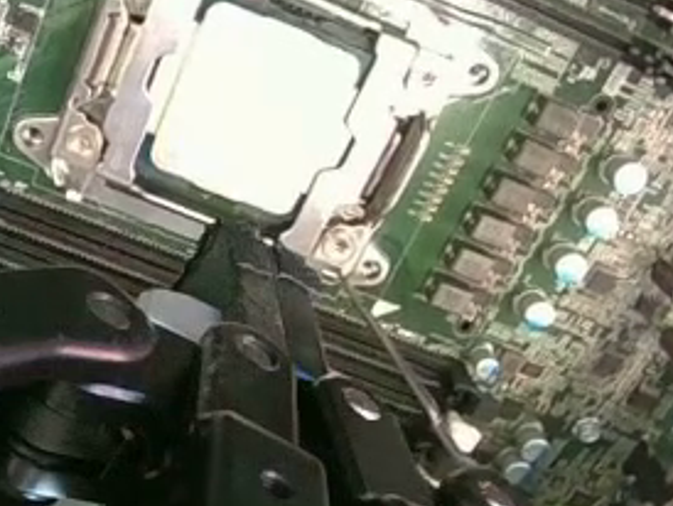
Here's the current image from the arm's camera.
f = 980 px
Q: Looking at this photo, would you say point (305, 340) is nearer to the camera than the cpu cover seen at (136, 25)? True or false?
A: true
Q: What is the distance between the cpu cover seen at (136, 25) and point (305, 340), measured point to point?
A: 11.5 centimeters
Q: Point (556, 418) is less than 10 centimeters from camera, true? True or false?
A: false
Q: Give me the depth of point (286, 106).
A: 23.4 centimeters
